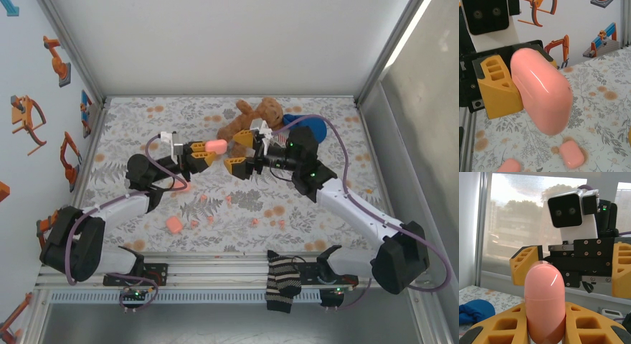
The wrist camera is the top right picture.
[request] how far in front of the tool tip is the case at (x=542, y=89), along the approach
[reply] The case at (x=542, y=89): 0.5in.
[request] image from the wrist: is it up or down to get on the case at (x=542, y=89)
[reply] Head up to aim at the case at (x=542, y=89).
